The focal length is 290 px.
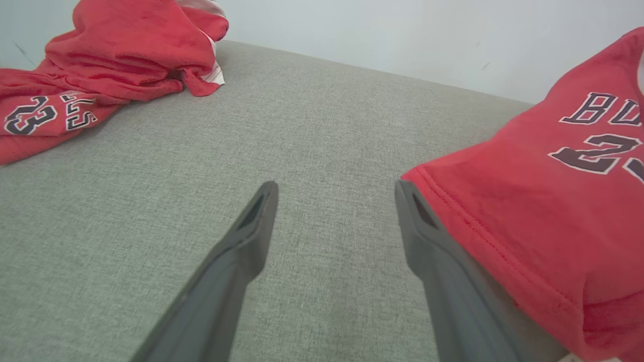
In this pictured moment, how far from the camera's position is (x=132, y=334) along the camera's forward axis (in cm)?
13.9

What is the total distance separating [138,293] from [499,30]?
2.156 ft

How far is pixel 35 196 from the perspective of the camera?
183mm

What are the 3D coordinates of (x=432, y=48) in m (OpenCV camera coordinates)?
(0.217, -0.260, 0.552)

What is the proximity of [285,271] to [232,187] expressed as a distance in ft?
0.24

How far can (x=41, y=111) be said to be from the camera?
8.07 inches

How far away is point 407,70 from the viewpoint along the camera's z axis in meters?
0.58

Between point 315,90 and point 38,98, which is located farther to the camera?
point 315,90

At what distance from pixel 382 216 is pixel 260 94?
181 mm

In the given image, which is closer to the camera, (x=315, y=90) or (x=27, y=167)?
(x=27, y=167)

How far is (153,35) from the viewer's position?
250 mm

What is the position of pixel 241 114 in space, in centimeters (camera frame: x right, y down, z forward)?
(-7.2, -6.0, 26.4)

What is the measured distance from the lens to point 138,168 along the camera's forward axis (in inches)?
8.13

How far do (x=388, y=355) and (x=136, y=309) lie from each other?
0.429 feet

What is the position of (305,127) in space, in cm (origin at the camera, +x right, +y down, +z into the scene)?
(-1.4, -4.8, 25.9)

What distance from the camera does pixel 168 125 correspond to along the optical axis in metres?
0.24

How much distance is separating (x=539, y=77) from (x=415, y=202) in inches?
25.59

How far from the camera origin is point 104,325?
0.14 m

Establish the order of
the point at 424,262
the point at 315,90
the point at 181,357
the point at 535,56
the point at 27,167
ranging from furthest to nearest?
the point at 535,56 → the point at 315,90 → the point at 27,167 → the point at 424,262 → the point at 181,357

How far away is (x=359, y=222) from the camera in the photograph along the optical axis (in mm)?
192

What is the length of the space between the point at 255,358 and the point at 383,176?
148 mm

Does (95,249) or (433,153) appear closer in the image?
(95,249)

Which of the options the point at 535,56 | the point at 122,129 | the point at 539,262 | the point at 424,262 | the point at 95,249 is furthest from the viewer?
the point at 535,56
